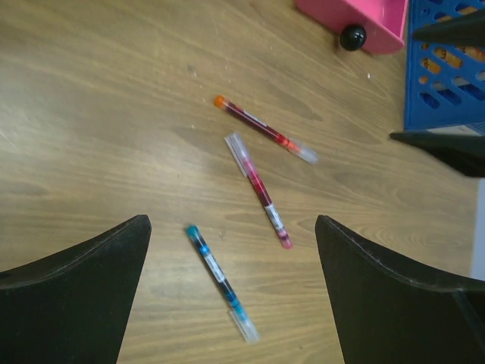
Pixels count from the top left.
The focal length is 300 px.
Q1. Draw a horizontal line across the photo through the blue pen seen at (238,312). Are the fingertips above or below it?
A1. above

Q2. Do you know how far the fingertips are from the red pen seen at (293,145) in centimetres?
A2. approximately 19.8 cm

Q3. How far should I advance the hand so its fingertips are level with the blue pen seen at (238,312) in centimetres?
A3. approximately 0.9 cm

